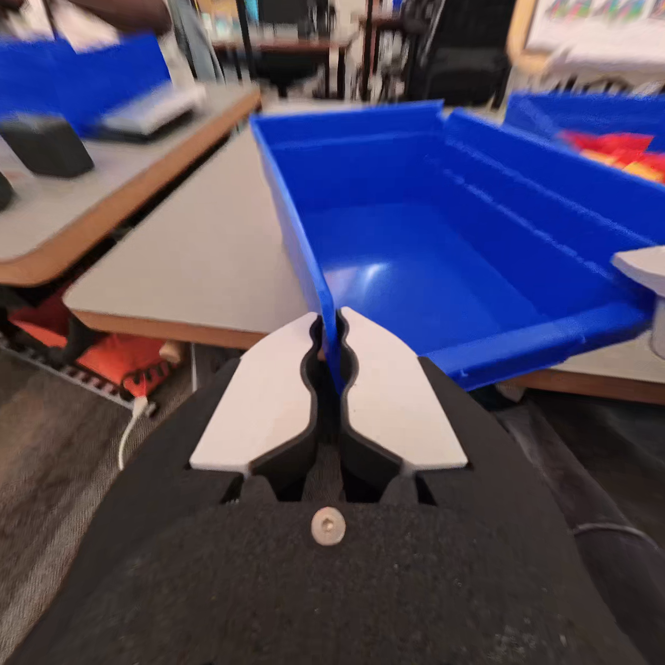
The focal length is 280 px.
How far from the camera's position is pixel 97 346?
2.685ft

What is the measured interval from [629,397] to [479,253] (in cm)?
17.6

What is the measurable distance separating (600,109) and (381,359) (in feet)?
1.801

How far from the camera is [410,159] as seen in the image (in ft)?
1.083

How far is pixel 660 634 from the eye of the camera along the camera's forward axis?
16.3 cm

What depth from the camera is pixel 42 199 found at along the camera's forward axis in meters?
0.338

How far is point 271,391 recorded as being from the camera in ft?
0.266

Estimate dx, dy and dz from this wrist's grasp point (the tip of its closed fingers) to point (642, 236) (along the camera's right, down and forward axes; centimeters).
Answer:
(19.1, -4.9, 2.7)

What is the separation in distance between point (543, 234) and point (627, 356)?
0.125 metres

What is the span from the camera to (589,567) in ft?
0.635

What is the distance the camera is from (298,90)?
266.8 centimetres

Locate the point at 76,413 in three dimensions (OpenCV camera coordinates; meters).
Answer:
(-0.873, 0.274, 0.950)

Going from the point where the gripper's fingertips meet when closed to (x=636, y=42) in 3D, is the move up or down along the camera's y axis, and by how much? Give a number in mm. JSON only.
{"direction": "up", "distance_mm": 398}

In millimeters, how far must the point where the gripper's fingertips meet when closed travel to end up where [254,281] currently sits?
176

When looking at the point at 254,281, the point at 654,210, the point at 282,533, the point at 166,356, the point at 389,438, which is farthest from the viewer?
the point at 166,356

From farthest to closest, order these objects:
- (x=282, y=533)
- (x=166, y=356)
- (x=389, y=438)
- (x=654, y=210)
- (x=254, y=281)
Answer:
(x=166, y=356), (x=254, y=281), (x=654, y=210), (x=389, y=438), (x=282, y=533)

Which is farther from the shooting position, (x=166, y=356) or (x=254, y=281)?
(x=166, y=356)

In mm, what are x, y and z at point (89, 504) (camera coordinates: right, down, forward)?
(-681, 481, 781)

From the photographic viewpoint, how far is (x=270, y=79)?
7.795 ft

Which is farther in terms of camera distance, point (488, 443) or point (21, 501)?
point (21, 501)

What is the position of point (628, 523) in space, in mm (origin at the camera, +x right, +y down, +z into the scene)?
(227, 146, 214)

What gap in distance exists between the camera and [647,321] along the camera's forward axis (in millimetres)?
162

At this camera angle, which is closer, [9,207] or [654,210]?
[654,210]

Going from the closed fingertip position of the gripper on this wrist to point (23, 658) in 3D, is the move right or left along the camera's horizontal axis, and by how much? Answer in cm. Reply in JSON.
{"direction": "left", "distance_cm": 4.2}

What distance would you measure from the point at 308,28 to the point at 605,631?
271.8 centimetres

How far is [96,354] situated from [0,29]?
79.4 cm

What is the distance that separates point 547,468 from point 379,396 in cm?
27.3
